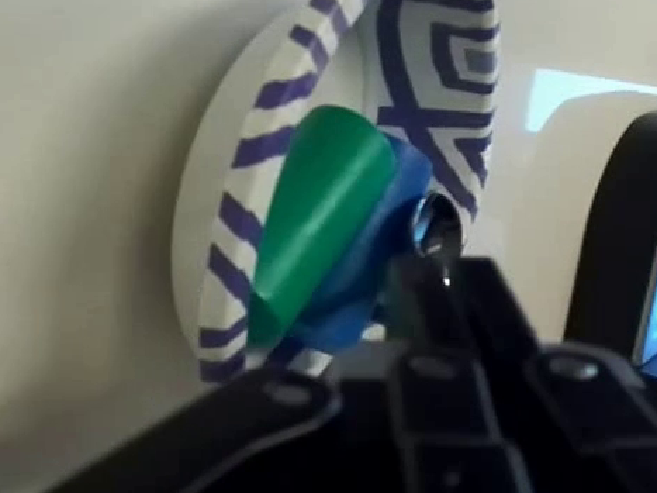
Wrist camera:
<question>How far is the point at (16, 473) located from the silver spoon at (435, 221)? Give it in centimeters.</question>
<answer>13.4 centimeters</answer>
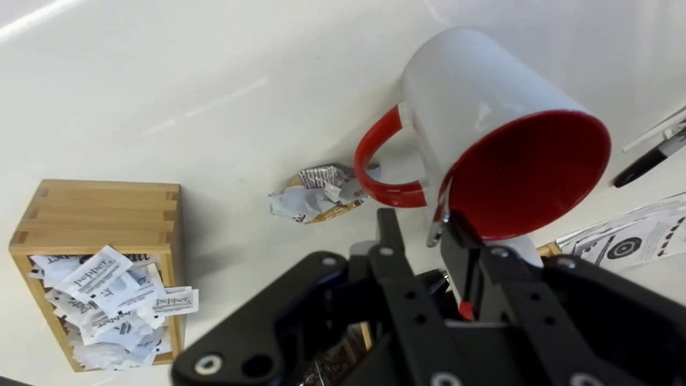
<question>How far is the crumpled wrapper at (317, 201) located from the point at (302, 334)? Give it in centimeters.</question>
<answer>20.0 centimeters</answer>
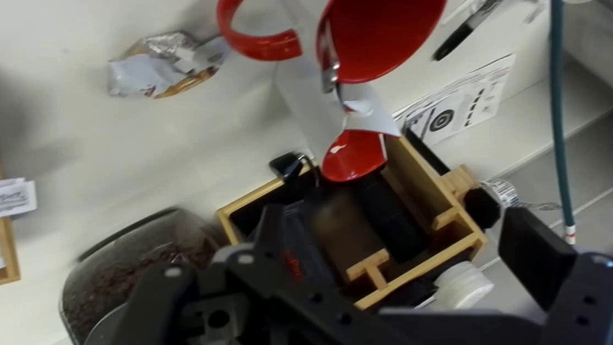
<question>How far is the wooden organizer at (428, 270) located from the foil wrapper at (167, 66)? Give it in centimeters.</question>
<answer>34.0 centimeters</answer>
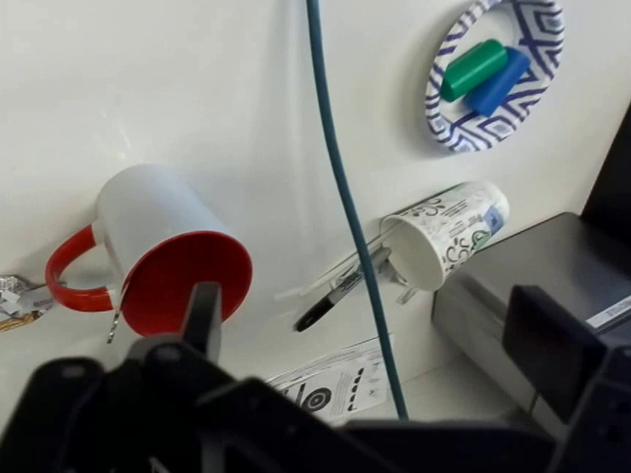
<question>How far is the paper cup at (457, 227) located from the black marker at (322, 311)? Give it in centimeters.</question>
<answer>16.6 centimeters</answer>
